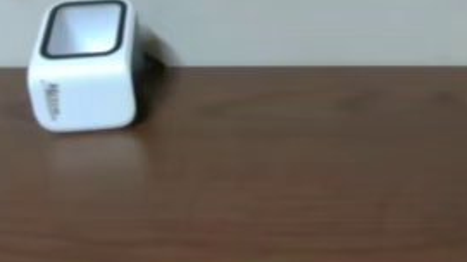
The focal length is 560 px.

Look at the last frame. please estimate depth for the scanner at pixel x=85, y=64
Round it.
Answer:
47 cm
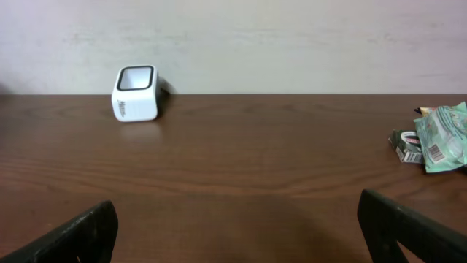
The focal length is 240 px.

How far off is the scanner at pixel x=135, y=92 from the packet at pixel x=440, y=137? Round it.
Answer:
51 cm
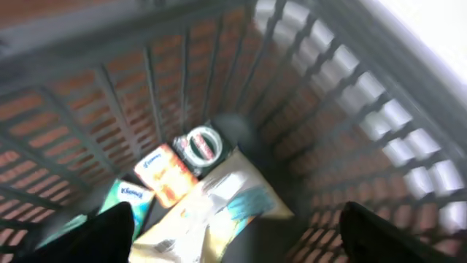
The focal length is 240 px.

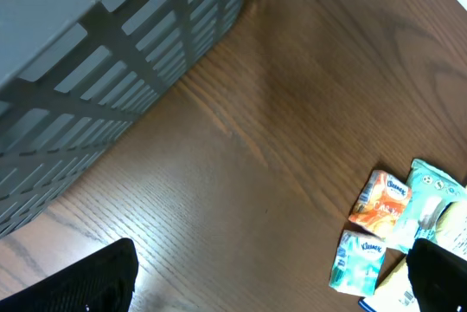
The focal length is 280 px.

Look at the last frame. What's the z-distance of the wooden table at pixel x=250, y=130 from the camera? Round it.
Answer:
34 cm
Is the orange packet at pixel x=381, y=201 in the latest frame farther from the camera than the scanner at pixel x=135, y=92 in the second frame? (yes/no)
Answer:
no
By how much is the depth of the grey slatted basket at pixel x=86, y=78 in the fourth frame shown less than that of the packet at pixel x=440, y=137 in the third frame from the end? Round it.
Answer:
20 cm
